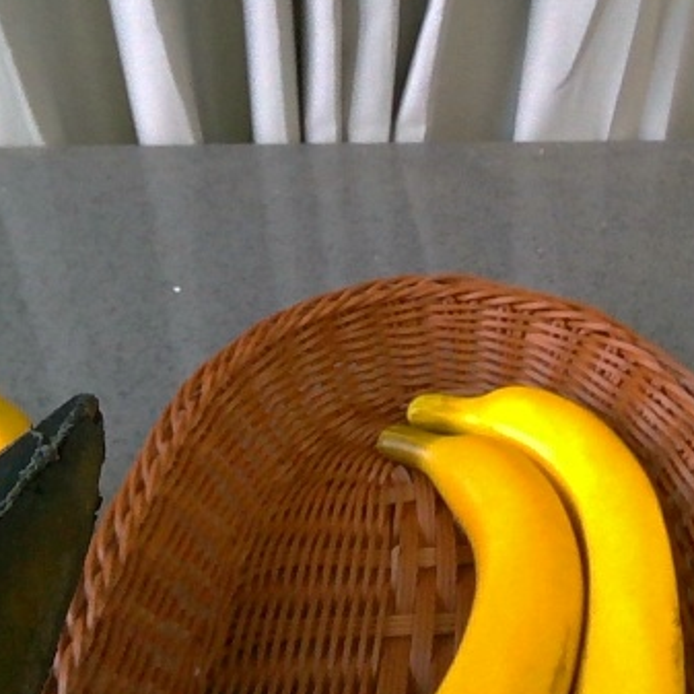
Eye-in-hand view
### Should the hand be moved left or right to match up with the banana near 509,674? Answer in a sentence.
I'd say right.

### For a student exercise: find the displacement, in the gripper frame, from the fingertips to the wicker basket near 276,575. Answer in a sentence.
Travel 48 millimetres to the left, 215 millimetres down and 144 millimetres forward.

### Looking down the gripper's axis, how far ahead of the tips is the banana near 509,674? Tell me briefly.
Still 76 millimetres.

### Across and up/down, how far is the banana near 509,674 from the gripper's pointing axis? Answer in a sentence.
The in-plane displacement from the gripper axis to the banana near 509,674 amounts to 34 millimetres to the right and 174 millimetres down.

